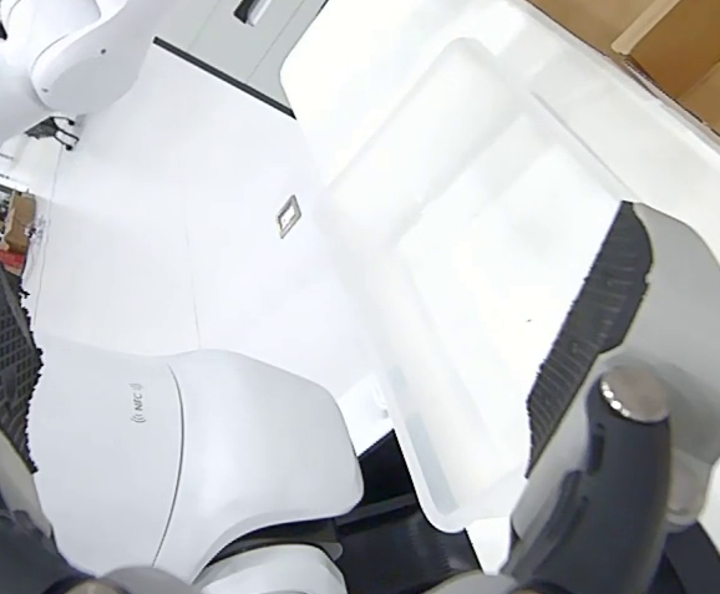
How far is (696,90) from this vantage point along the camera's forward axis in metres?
0.395

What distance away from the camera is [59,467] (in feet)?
1.402

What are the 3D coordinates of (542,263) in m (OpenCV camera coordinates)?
(0.130, -0.025, 0.457)

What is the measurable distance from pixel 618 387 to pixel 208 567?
0.500 m

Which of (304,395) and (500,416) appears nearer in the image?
(500,416)

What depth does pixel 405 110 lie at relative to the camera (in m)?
0.623

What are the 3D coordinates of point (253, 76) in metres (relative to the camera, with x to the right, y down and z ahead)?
(-0.238, -0.449, 1.173)

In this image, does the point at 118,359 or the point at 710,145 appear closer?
the point at 710,145

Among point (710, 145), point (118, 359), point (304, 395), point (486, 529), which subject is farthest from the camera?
point (304, 395)

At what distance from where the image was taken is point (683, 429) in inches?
3.24

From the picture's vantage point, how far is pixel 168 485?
0.476 metres

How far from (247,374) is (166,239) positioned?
265.7cm

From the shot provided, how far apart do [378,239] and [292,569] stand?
31.0 centimetres

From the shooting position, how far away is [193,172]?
9.735 feet

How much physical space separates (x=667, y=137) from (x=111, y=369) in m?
0.468

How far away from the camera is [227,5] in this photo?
1023 mm

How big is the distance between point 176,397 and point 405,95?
1.254 ft

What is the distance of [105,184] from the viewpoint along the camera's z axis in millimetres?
4055

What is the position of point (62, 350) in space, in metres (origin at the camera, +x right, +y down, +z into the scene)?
(-0.256, 0.046, 0.491)

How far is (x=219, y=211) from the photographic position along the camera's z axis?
2604mm

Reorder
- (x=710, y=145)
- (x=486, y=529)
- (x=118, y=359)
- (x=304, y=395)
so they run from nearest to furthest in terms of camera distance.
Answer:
1. (x=710, y=145)
2. (x=486, y=529)
3. (x=118, y=359)
4. (x=304, y=395)

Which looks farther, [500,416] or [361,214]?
[361,214]

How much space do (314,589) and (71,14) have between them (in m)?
0.509
